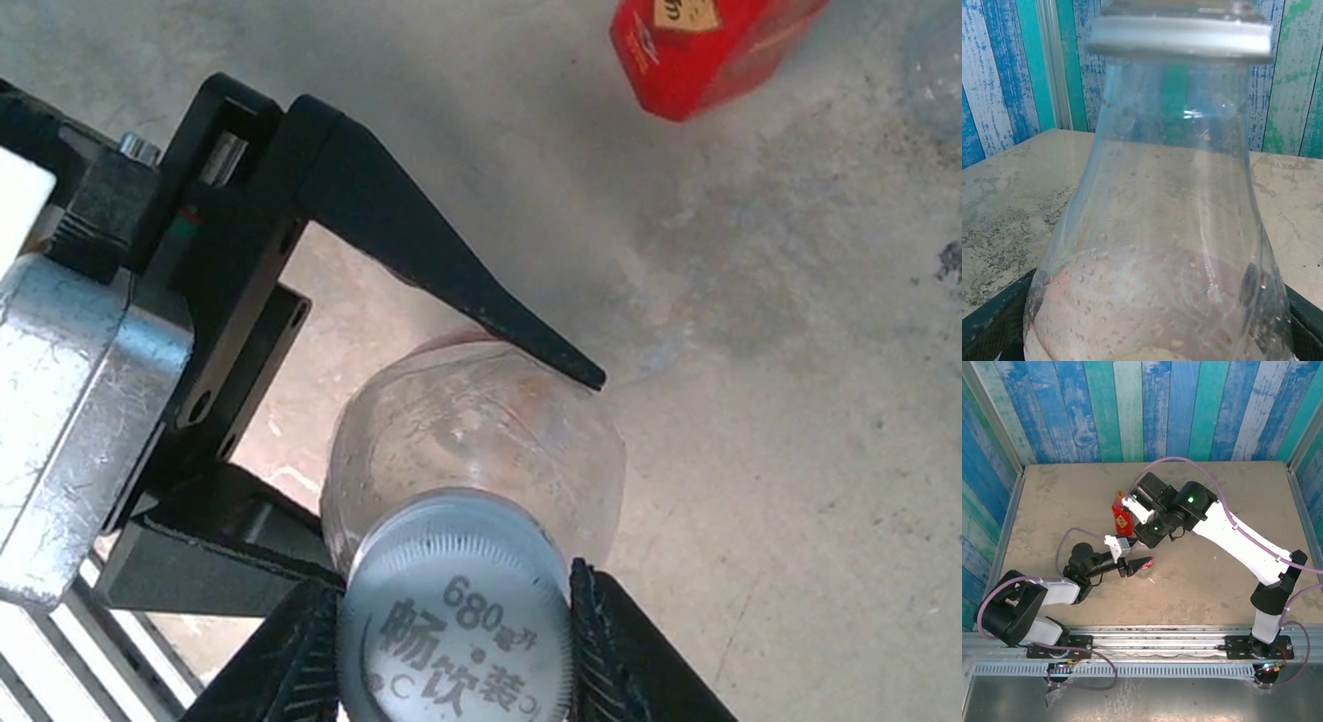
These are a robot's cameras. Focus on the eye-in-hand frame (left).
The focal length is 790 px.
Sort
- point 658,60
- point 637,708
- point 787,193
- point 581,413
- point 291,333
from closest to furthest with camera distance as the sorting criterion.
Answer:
point 637,708, point 581,413, point 291,333, point 658,60, point 787,193

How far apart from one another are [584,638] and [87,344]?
0.217 feet

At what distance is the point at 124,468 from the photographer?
0.10 metres

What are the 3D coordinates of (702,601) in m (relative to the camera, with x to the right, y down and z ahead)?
(0.098, 0.107, 0.354)

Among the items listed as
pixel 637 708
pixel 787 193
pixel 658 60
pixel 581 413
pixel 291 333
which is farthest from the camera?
pixel 787 193

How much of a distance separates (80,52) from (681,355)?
1.024 ft

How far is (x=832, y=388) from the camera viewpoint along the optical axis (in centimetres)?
35.4

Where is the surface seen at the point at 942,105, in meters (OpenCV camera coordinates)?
(0.204, -0.113, 0.353)

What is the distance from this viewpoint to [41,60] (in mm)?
356

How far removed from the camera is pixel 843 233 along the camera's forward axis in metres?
0.35

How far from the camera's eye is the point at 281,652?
7.2 centimetres

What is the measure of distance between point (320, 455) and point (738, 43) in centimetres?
23.7

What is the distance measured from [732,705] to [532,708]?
12.05 inches

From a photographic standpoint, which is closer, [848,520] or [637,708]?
[637,708]

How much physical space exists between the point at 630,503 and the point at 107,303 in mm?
292

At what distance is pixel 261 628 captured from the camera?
0.252 feet

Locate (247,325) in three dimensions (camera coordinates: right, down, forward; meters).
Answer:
(-0.050, -0.008, 0.166)

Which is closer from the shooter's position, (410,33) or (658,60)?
(658,60)

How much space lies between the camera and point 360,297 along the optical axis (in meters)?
0.35

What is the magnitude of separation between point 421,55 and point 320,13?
5.1 centimetres

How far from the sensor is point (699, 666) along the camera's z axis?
35.5cm

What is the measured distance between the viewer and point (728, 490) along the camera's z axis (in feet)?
1.16

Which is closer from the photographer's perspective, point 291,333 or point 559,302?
point 291,333
